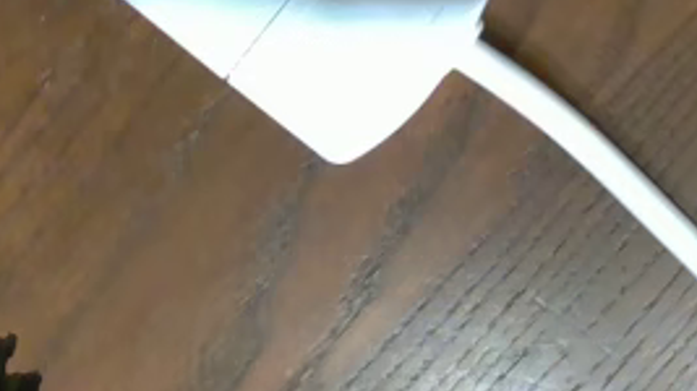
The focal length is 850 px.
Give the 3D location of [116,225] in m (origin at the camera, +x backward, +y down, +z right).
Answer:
(-0.195, 0.006, -0.051)

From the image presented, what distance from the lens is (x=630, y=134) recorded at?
182 mm

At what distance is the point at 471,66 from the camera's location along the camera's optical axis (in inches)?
6.58

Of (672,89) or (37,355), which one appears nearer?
(672,89)

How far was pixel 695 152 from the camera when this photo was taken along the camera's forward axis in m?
0.182

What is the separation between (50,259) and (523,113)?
0.110 meters

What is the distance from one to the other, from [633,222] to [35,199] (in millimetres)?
133

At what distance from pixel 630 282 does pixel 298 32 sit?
9.5 centimetres

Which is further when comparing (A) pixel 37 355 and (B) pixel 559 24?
(A) pixel 37 355

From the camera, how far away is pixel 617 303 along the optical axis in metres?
0.191

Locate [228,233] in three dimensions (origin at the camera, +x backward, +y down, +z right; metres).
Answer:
(-0.194, 0.008, -0.026)

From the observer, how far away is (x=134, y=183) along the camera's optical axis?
19.3 cm

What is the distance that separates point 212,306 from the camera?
0.198 m

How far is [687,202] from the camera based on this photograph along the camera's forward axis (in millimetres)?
184

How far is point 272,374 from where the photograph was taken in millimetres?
201

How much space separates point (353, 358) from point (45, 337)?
0.070 m

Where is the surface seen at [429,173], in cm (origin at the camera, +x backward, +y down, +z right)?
(-18.7, -0.5, 1.8)

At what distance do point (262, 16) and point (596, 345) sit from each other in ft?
0.348

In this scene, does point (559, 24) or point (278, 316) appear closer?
point (559, 24)

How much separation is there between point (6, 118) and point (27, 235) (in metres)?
0.027

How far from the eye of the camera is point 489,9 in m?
0.177
